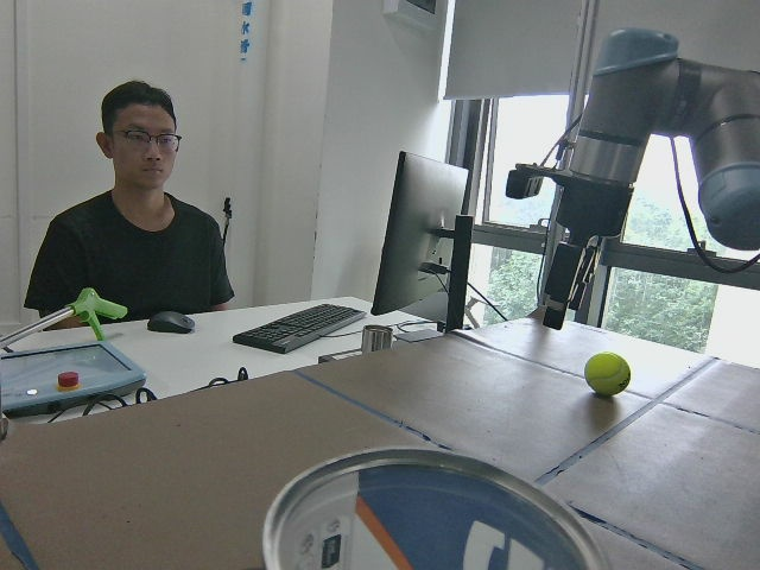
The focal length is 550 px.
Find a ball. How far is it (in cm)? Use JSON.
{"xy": [608, 371], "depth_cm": 84.1}
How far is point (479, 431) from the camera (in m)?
0.68
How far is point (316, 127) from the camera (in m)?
2.46
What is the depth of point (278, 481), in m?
0.53
